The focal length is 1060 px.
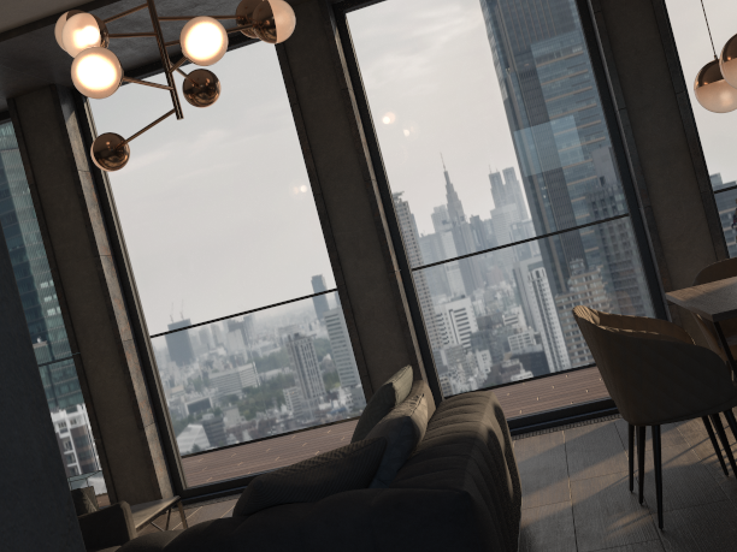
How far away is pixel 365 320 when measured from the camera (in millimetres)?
6830

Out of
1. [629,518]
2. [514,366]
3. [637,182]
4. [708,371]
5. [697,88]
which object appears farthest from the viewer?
[514,366]

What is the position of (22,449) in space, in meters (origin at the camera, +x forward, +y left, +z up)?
(0.70, 0.23, -0.12)

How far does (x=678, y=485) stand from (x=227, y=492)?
11.3ft

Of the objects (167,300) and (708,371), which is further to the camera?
(167,300)

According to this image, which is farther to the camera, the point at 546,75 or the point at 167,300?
the point at 167,300

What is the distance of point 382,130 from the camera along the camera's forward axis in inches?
277

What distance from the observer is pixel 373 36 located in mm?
7028

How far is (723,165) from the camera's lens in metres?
6.72

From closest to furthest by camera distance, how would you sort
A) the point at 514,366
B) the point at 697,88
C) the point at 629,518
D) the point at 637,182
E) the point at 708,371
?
the point at 708,371 < the point at 629,518 < the point at 697,88 < the point at 637,182 < the point at 514,366

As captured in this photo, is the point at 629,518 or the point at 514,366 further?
the point at 514,366

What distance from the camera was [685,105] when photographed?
6459 mm

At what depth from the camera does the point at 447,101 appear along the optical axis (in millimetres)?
6970

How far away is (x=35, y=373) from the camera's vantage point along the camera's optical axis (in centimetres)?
74

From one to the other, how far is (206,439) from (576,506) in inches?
130

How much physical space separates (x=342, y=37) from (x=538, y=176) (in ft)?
5.11

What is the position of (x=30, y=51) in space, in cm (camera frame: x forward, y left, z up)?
(621, 200, 134)

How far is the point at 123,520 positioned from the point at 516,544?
134cm

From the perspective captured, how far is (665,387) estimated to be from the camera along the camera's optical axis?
4.07 m

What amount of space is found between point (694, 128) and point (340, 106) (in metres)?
2.17

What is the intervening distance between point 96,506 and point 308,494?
2.31 metres

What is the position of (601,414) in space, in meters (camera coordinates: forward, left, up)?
(6.77, -1.45, -0.87)

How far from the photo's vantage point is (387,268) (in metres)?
6.76
